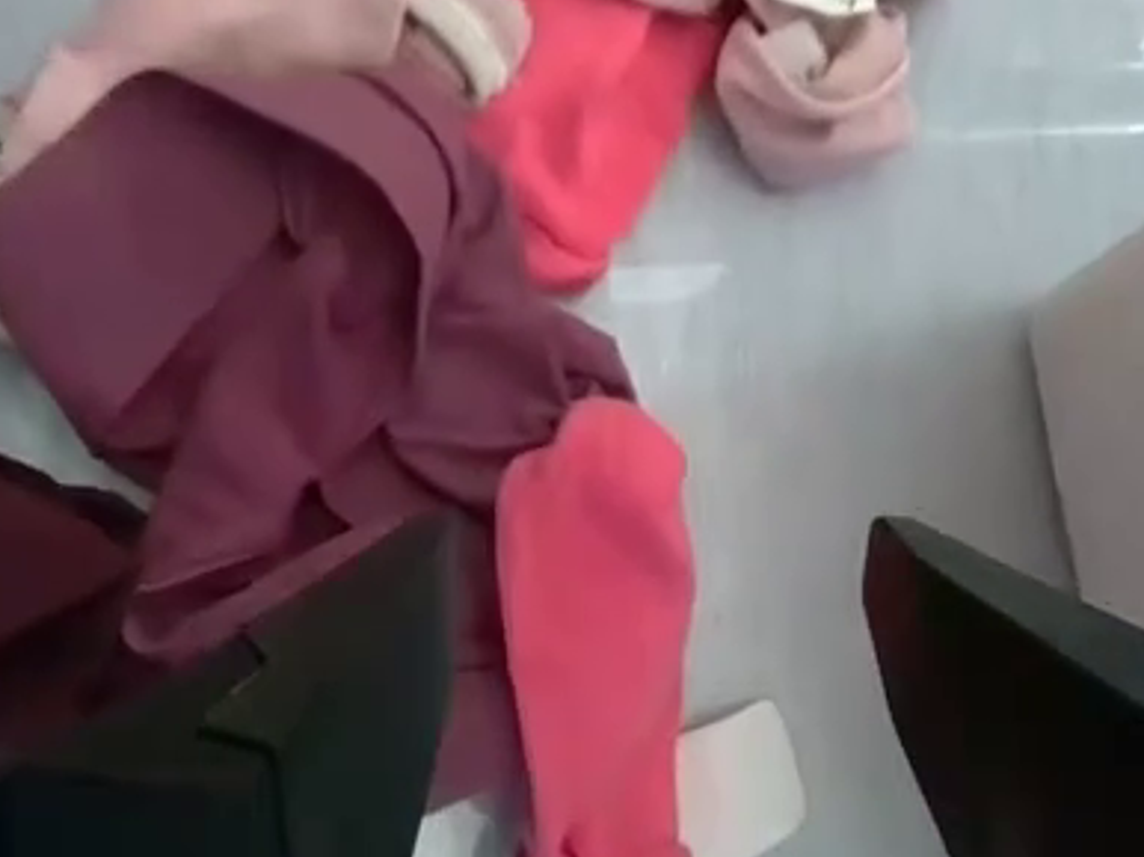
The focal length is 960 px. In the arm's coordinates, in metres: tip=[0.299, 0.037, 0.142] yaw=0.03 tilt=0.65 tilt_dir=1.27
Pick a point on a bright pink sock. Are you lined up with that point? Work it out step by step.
Bright pink sock: pixel (600, 612)
Going straight down, the gripper lands at: (529, 599)
Offset right in the picture ≈ 0.016 m
Offset up in the picture ≈ -0.002 m
Picture right, in the arm's axes = (cos(yaw), sin(yaw)) = (cos(0.03), sin(0.03)) = (1.000, 0.030)
Picture up, in the arm's axes = (-sin(yaw), cos(yaw)) = (-0.030, 1.000)
Move = offset right × picture right + offset up × picture up = 0.016 × (1.000, 0.030) + (-0.002) × (-0.030, 1.000) = (0.016, -0.002) m
Target = tip + move = (0.299, 0.037) + (0.016, -0.002) = (0.315, 0.035) m
Distance to move = √(0.016² + (-0.002)²) = 0.016 m
Lined up (within 0.02 m)? 0.016 < 0.02, so yes
